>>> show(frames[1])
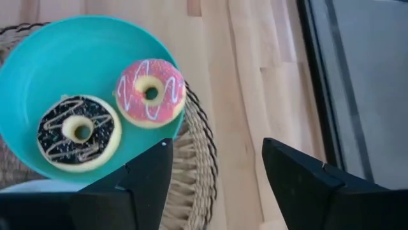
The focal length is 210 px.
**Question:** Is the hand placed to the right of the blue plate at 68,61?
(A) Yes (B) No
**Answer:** (A)

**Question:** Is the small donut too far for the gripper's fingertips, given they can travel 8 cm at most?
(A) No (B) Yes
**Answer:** (B)

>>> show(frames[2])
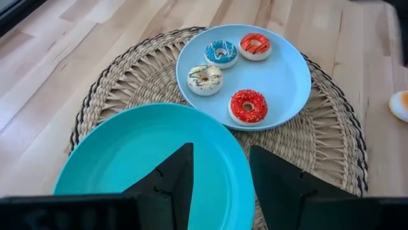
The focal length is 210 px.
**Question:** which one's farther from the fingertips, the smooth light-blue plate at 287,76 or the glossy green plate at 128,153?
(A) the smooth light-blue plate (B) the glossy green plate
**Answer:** (A)

